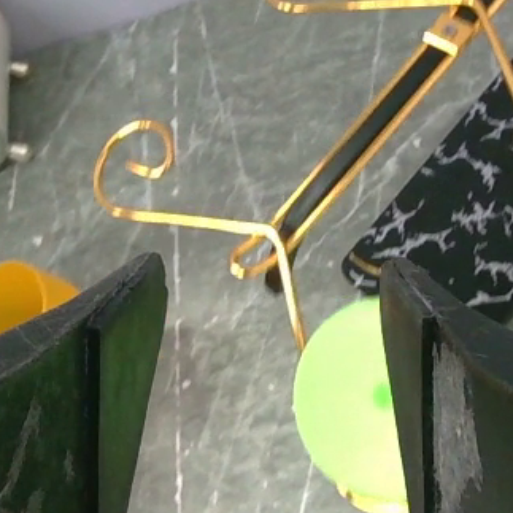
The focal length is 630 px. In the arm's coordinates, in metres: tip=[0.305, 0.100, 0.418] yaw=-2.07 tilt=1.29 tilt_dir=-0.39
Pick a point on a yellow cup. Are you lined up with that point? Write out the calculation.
Yellow cup: at (15, 291)
Spot straight below the gripper: (475, 393)
Error right in the image: about -0.353 m
Error up in the image: about 0.079 m
Image right, in the arm's axes = (cos(yaw), sin(yaw)) = (cos(-2.07), sin(-2.07)) = (-0.479, -0.878)
Image up, in the arm's axes = (-sin(yaw), cos(yaw)) = (0.878, -0.479)
Move = error right * image right + error up * image up = -0.353 * (-0.479, -0.878) + 0.079 * (0.878, -0.479) = (0.238, 0.272) m
Target = tip + move = (0.305, 0.100) + (0.238, 0.272) = (0.543, 0.372) m
Length of the move = sqrt(0.238^2 + 0.272^2) = 0.361 m
Lined up (within 0.02 m)? 0.361 >= 0.02, so no
